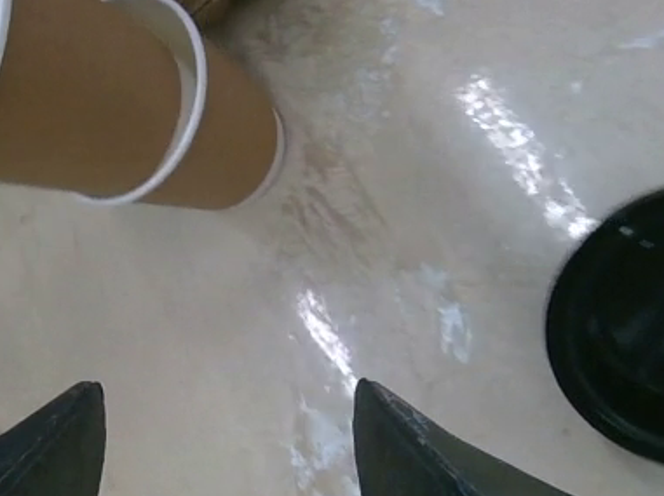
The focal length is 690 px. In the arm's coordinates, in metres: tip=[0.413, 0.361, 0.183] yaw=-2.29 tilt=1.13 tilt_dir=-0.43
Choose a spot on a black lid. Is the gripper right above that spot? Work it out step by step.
Black lid: at (663, 307)
Going straight down, the gripper lands at: (433, 412)
Error right in the image ≈ 0.085 m
Error up in the image ≈ 0.032 m
Image right, in the arm's axes = (cos(yaw), sin(yaw)) = (cos(-2.29), sin(-2.29)) = (-0.659, -0.752)
Image up, in the arm's axes = (-sin(yaw), cos(yaw)) = (0.752, -0.659)
Move = error right · image right + error up · image up = 0.085 · (-0.659, -0.752) + 0.032 · (0.752, -0.659) = (-0.032, -0.085) m
Target = tip + move = (0.413, 0.361) + (-0.032, -0.085) = (0.381, 0.276) m
Length of the move = √((-0.032)² + (-0.085)²) = 0.091 m
Lined up (within 0.02 m)? 0.091 ≥ 0.02, so no
